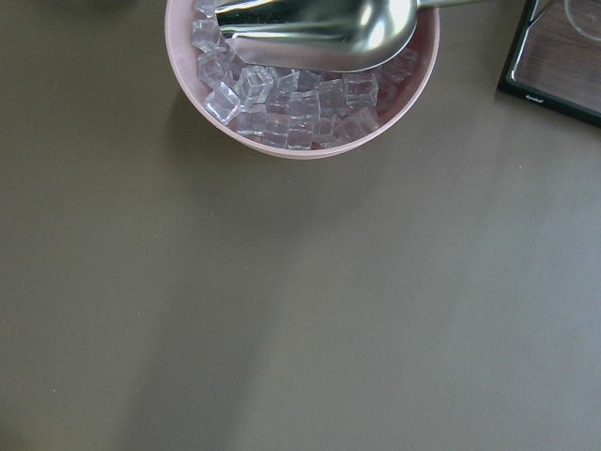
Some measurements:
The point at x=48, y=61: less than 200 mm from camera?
no
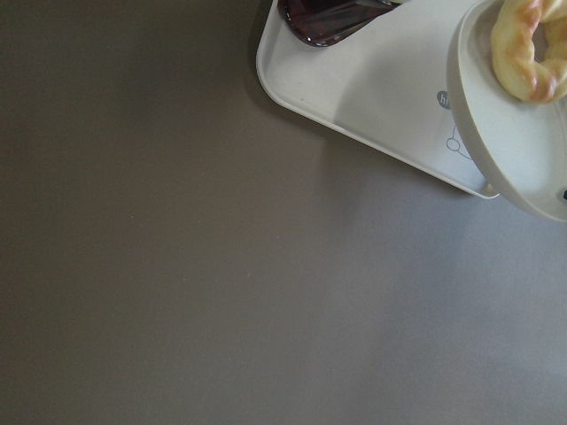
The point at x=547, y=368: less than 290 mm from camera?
no
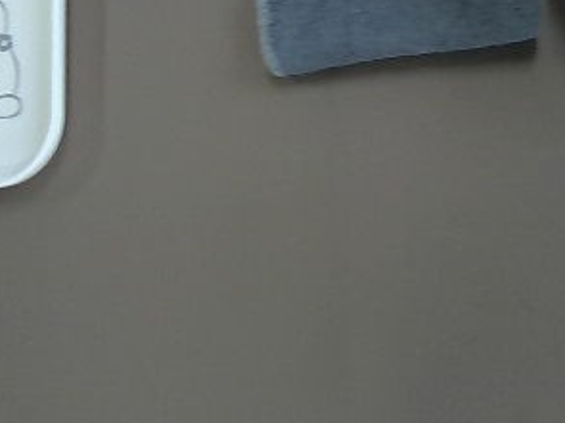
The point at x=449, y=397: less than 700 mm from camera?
yes
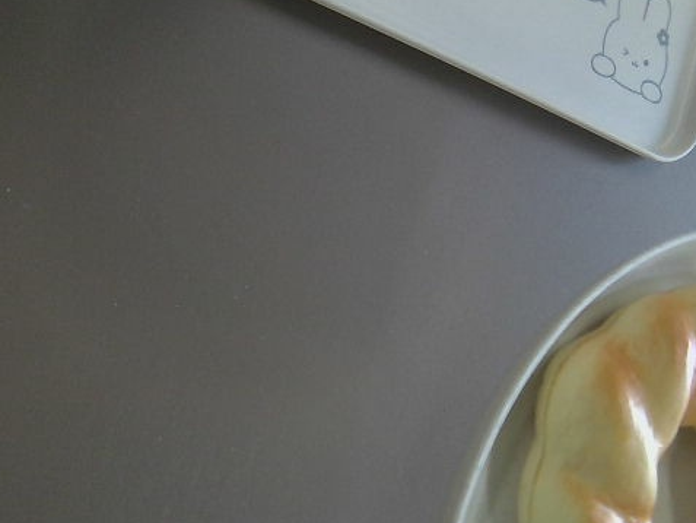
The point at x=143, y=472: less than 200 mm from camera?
no
